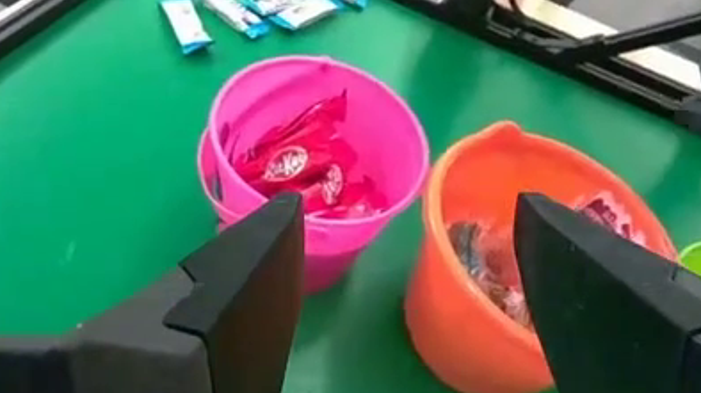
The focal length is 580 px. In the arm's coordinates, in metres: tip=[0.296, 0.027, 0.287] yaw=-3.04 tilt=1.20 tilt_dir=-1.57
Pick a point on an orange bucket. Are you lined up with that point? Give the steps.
Orange bucket: at (459, 326)
Spot straight below the gripper: below the picture
Offset right in the picture ≈ 0.095 m
Offset up in the picture ≈ 0.093 m
Picture right, in the arm's axes = (cos(yaw), sin(yaw)) = (cos(-3.04), sin(-3.04)) = (-0.995, -0.101)
Picture up, in the arm's axes = (-sin(yaw), cos(yaw)) = (0.101, -0.995)
Move = offset right × picture right + offset up × picture up = 0.095 × (-0.995, -0.101) + 0.093 × (0.101, -0.995) = (-0.085, -0.102) m
New position = tip + move = (0.296, 0.027) + (-0.085, -0.102) = (0.211, -0.075) m
Distance to move = √((-0.085)² + (-0.102)²) = 0.133 m
Lined up (within 0.02 m)? 0.133 ≥ 0.02, so no
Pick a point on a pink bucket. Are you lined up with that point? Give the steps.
Pink bucket: at (317, 153)
Spot straight below the gripper: below the picture
Offset right in the picture ≈ 0.010 m
Offset up in the picture ≈ 0.222 m
Picture right, in the arm's axes = (cos(yaw), sin(yaw)) = (cos(-3.04), sin(-3.04)) = (-0.995, -0.101)
Picture up, in the arm's axes = (-sin(yaw), cos(yaw)) = (0.101, -0.995)
Move = offset right × picture right + offset up × picture up = 0.010 × (-0.995, -0.101) + 0.222 × (0.101, -0.995) = (0.012, -0.222) m
New position = tip + move = (0.296, 0.027) + (0.012, -0.222) = (0.308, -0.195) m
Distance to move = √(0.012² + (-0.222)²) = 0.222 m
Lined up (within 0.02 m)? 0.222 ≥ 0.02, so no
